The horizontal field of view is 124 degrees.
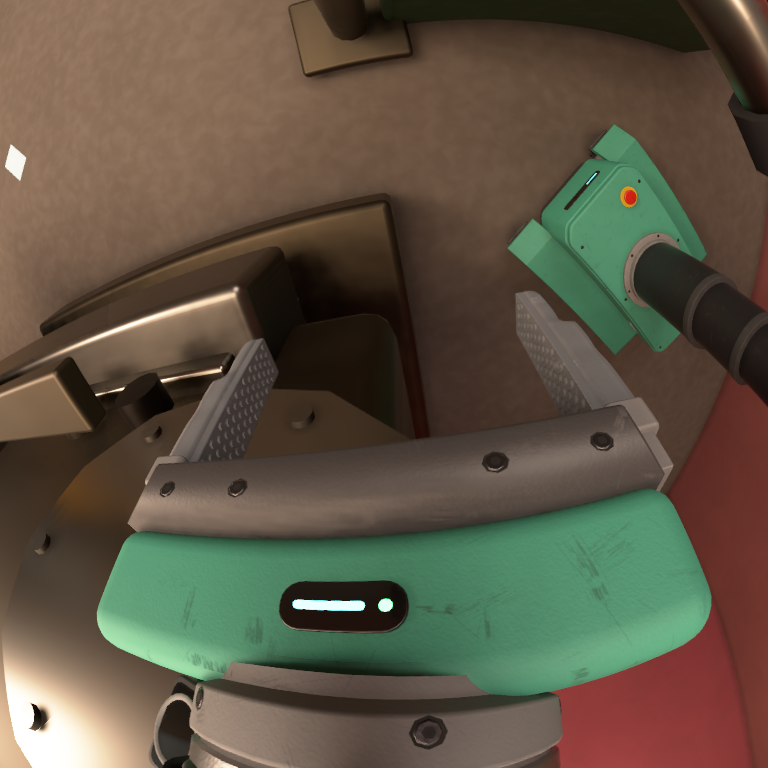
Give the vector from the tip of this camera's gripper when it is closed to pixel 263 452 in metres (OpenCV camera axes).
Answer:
(-0.100, 0.078, 0.123)

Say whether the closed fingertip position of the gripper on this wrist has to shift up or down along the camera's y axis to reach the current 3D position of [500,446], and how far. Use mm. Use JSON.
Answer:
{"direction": "down", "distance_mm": 33}

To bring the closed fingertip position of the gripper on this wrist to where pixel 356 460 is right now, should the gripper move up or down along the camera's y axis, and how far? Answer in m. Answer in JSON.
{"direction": "down", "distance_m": 0.036}

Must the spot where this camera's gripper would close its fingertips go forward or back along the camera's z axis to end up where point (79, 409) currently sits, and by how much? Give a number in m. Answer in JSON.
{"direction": "forward", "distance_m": 0.047}

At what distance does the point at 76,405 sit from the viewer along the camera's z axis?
0.195 metres

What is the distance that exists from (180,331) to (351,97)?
0.682 metres

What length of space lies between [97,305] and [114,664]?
3.434 ft

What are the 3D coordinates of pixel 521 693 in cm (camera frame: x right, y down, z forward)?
(1.8, 4.0, 3.1)

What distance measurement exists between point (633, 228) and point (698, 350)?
0.873 m

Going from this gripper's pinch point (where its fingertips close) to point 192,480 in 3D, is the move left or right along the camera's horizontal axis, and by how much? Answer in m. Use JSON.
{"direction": "left", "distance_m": 0.045}

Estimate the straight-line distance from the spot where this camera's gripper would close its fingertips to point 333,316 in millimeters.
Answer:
712

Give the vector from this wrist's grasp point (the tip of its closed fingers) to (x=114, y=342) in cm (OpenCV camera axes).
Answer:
(-47.0, -5.0, 33.8)

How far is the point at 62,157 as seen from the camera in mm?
648

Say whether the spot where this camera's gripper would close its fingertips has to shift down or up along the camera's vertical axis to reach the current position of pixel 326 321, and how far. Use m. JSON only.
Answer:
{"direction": "up", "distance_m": 0.088}

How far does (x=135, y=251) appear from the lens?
0.885 m

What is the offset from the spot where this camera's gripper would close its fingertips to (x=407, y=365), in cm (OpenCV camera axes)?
(5.9, -2.6, 76.7)

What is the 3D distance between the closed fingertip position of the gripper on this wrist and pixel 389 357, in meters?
0.371

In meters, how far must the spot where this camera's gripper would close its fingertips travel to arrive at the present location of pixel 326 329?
0.447

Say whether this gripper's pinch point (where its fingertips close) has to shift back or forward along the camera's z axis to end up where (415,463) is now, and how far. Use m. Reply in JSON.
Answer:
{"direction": "back", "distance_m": 0.089}

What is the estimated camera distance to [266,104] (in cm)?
66.3
